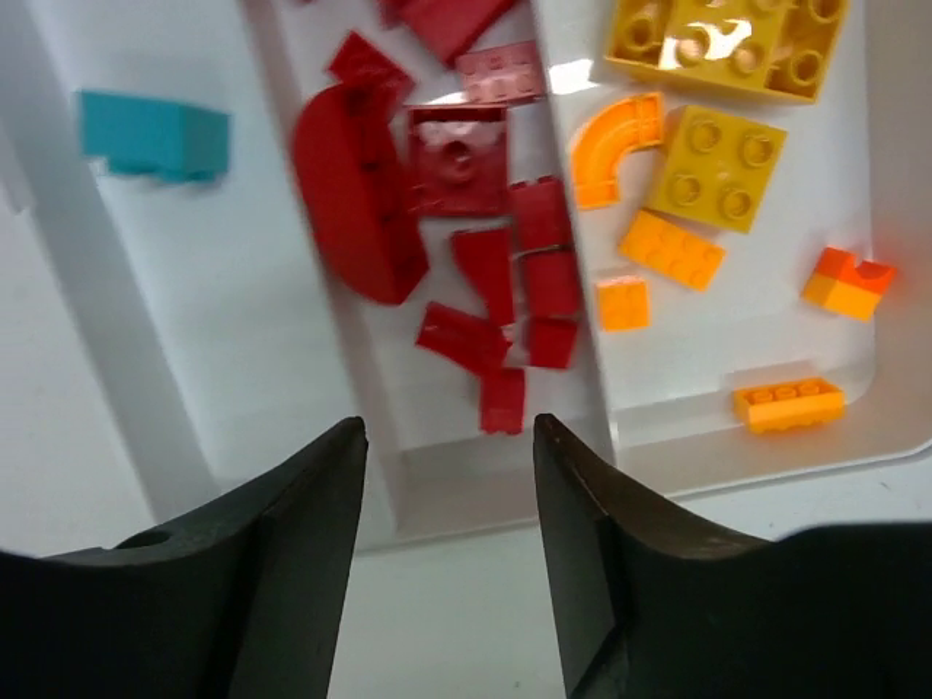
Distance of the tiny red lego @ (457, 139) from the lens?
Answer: The depth is 0.172 m.
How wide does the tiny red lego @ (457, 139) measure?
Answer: 0.029 m wide.
